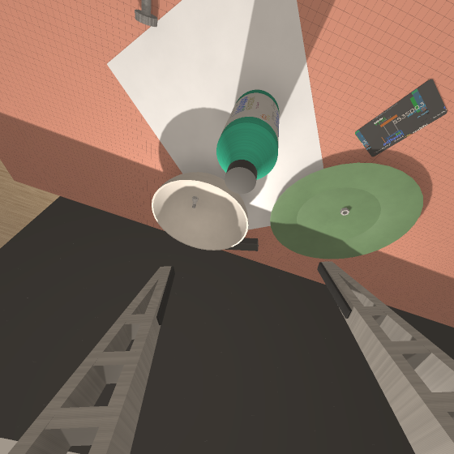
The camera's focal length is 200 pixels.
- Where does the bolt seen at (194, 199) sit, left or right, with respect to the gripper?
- left
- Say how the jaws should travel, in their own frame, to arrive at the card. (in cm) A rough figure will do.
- 23 cm to the right; 5 cm up; 22 cm forward
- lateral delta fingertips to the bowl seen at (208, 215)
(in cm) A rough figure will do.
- 4 cm to the left
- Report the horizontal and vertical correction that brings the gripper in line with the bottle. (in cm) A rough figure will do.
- 2 cm to the right; 3 cm up
